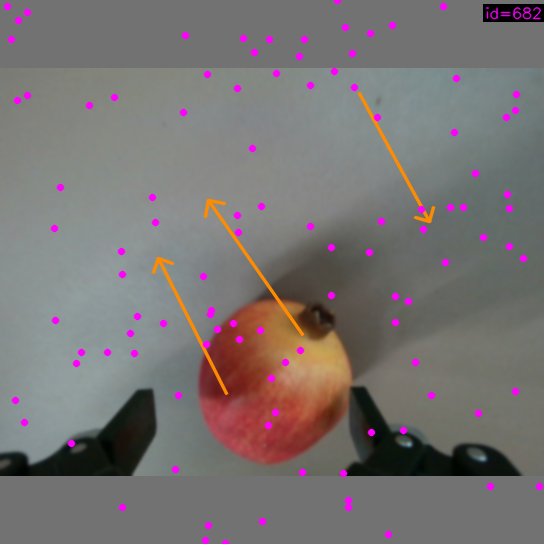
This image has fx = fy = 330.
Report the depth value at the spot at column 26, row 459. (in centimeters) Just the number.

10.2

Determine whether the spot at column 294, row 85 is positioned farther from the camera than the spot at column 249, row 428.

Yes.

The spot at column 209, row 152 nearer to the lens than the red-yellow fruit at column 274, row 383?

No.

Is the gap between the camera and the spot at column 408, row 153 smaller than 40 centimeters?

Yes.

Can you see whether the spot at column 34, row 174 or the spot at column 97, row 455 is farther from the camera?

spot at column 34, row 174

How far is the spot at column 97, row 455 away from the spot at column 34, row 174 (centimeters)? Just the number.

17.8

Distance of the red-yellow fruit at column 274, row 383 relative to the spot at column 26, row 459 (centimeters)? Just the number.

8.6

